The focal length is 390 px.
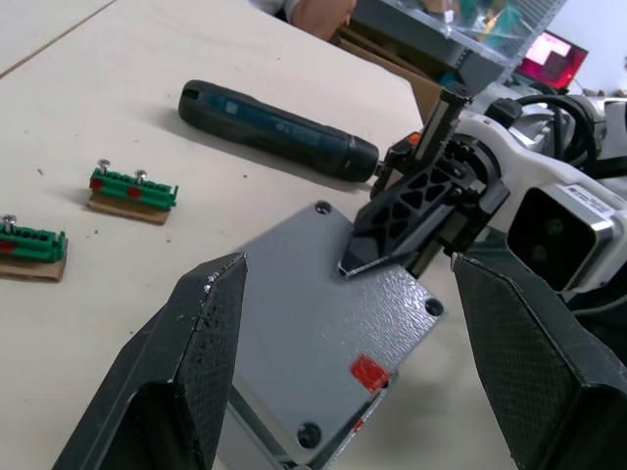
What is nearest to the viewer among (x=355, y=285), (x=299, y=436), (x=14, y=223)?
(x=299, y=436)

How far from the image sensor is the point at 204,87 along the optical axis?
308mm

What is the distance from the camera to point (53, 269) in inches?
7.41

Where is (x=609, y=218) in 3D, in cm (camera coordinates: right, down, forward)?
(11.9, -0.6, 15.4)

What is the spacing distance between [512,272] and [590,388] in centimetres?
2.7

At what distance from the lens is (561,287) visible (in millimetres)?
168

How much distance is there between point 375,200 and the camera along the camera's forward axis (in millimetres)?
169

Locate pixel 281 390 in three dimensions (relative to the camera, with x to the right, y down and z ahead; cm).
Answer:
(-1.0, 4.9, 12.1)

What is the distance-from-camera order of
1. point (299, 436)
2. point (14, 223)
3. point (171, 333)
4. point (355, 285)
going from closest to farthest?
point (171, 333) → point (299, 436) → point (355, 285) → point (14, 223)

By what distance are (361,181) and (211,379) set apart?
0.306 metres

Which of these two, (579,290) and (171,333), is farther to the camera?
(579,290)

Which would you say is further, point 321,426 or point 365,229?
point 365,229

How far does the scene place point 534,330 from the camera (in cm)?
6.4

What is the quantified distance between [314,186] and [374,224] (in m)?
0.184

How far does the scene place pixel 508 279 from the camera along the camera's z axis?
0.075 metres

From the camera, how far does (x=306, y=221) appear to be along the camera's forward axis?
161 mm

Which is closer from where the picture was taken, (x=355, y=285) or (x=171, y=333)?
(x=171, y=333)

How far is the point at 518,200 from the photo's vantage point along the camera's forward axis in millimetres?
185

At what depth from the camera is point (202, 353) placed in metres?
0.064

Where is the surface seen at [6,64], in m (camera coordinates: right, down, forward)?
(-0.232, -0.127, 0.285)

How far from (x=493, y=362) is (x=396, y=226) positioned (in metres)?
0.088

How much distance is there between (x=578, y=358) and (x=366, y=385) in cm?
7.9

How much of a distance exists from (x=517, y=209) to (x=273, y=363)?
0.136m
